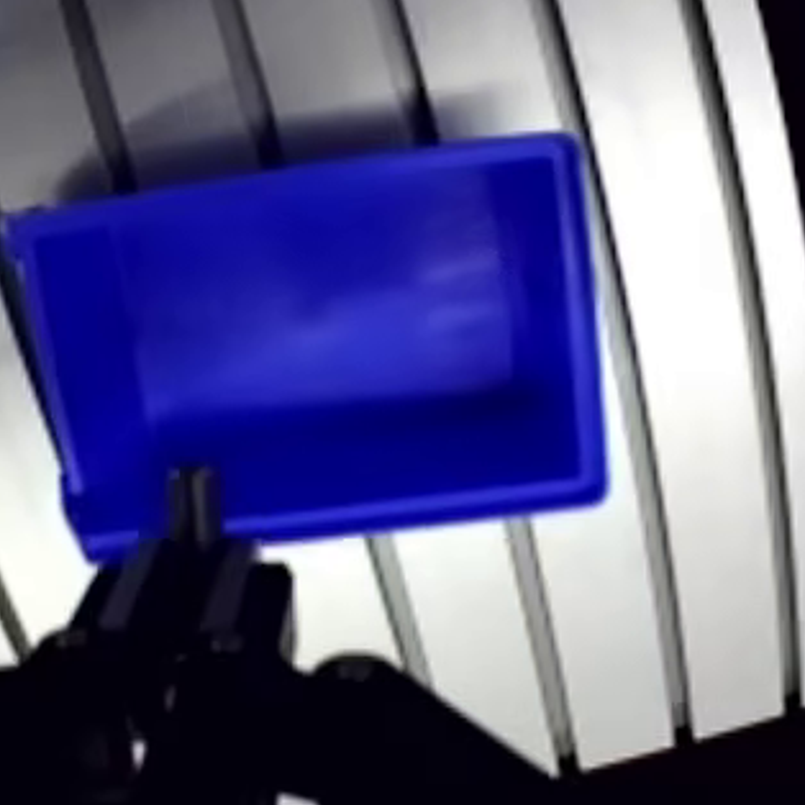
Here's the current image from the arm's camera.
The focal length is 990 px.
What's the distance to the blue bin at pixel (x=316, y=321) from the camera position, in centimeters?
32.7
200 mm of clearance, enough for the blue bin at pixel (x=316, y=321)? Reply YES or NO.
YES
